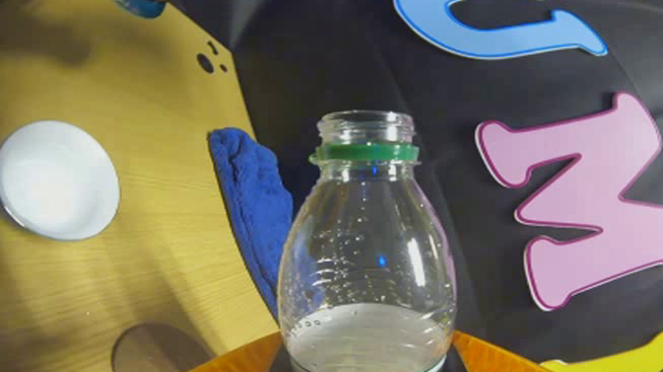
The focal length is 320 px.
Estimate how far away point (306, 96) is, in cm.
55.4
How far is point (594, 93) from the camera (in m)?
0.424
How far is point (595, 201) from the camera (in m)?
0.457
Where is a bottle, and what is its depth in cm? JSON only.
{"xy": [368, 274], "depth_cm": 9.8}
